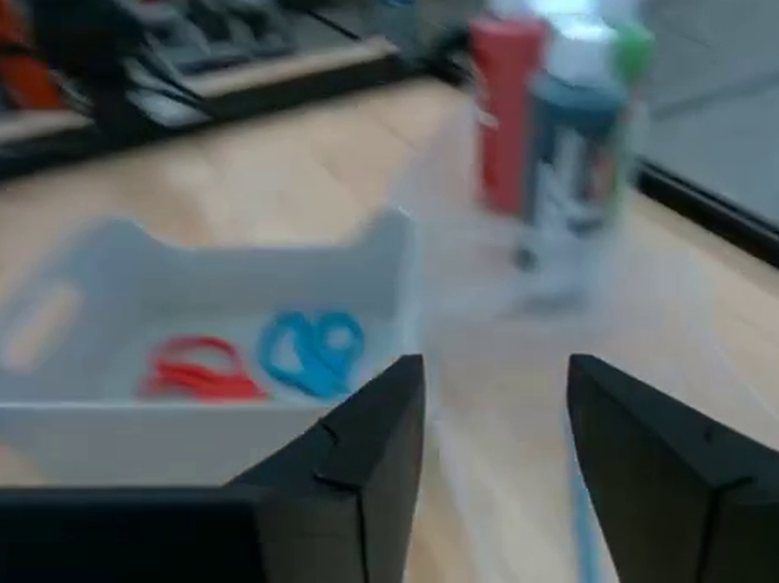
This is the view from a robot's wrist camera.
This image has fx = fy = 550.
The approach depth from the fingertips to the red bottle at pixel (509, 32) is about 30 cm.
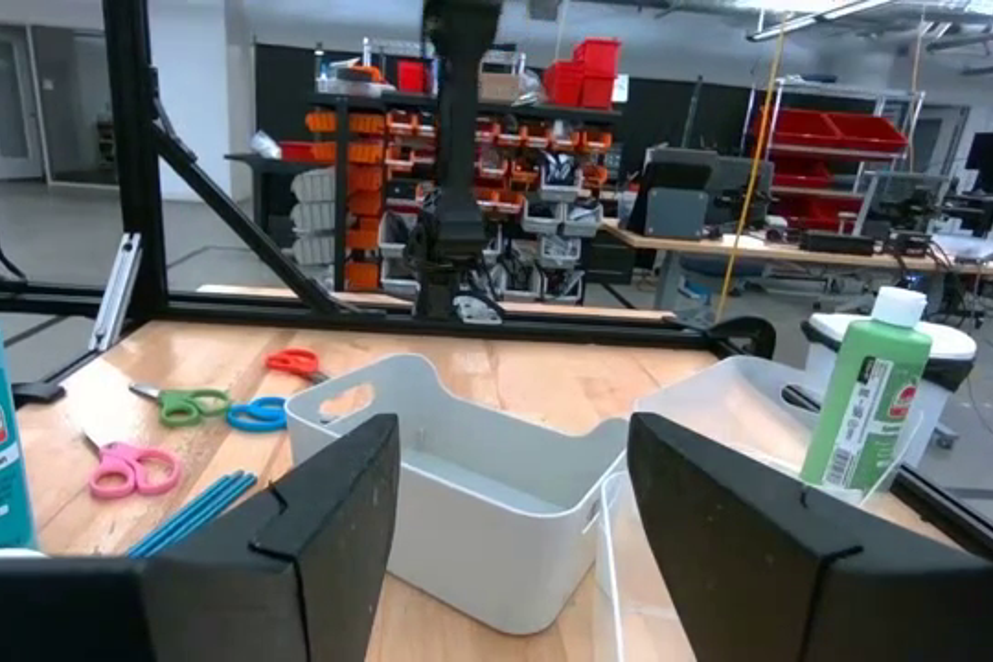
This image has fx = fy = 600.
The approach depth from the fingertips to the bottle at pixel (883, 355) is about 27 cm.
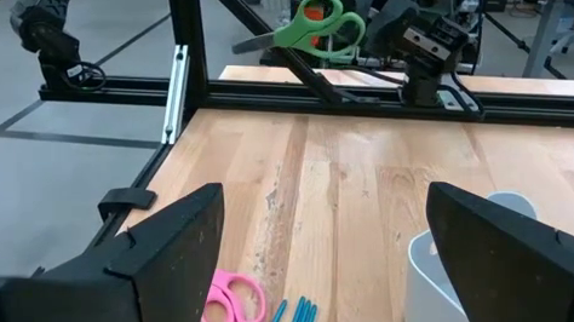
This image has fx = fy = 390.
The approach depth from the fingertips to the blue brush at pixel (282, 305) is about 17 cm.
